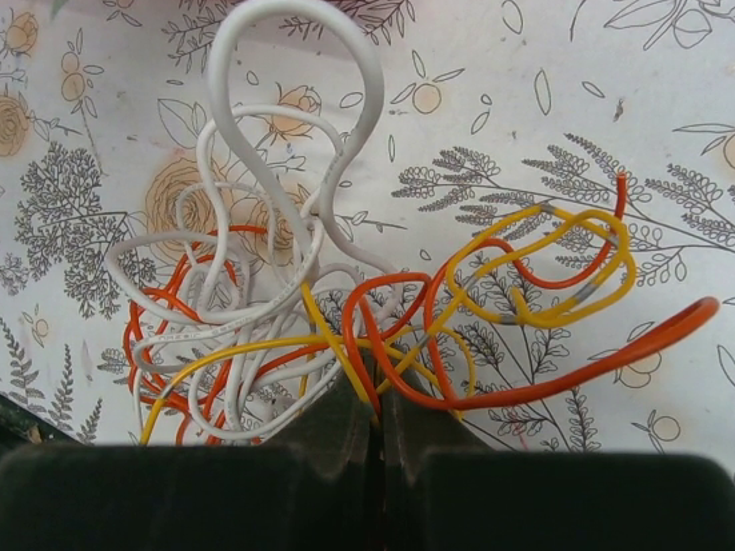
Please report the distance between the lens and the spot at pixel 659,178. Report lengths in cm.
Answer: 13.9 centimetres
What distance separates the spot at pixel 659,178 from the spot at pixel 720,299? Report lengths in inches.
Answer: 1.4 inches
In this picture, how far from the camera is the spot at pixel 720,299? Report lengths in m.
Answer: 0.134 metres
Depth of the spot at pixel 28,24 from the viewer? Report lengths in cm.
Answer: 22.8 centimetres
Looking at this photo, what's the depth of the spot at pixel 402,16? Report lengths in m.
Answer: 0.166 metres
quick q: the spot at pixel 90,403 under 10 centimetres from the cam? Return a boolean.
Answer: False
